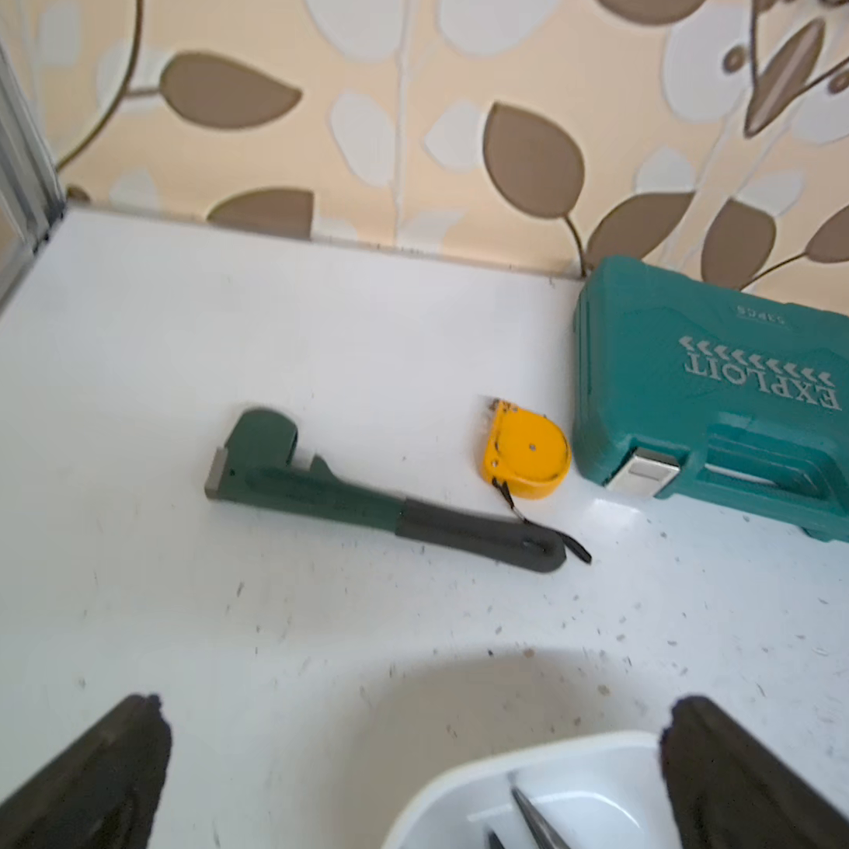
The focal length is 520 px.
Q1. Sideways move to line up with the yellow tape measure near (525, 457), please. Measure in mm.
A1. It comes to 72 mm to the right.

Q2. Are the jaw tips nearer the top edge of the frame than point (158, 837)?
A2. Yes.

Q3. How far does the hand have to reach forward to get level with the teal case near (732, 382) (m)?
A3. Estimated 0.283 m.

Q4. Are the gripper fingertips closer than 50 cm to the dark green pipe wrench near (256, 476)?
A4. Yes

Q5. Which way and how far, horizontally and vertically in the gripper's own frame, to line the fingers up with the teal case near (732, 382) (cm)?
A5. The alignment correction needed for the teal case near (732, 382) in the end effector's frame is 22.6 cm to the right and 5.4 cm down.

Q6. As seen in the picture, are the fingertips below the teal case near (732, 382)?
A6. Yes.

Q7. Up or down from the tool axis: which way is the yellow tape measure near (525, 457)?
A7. In the gripper frame, the vertical direction toward the yellow tape measure near (525, 457) is down.

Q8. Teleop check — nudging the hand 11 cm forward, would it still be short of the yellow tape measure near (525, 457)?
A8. Yes

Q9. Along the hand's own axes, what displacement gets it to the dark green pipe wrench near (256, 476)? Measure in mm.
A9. Move 98 mm to the left, 81 mm down and 207 mm forward.

